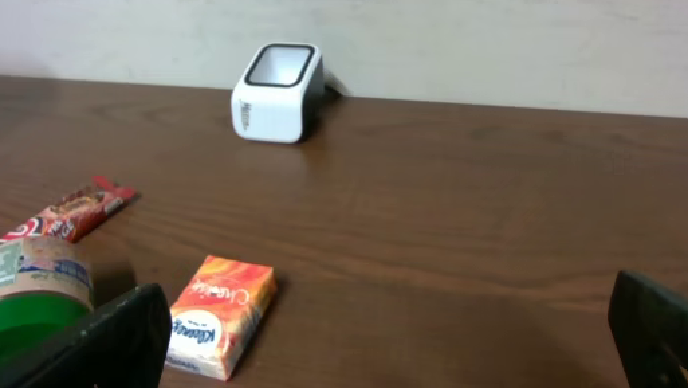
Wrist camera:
Side to side, the width of the tissue pack at column 220, row 313 is about 0.054 m.
The camera depth at the tissue pack at column 220, row 313 is 0.267 m.
The scanner at column 279, row 93 sits 0.492 m from the camera.
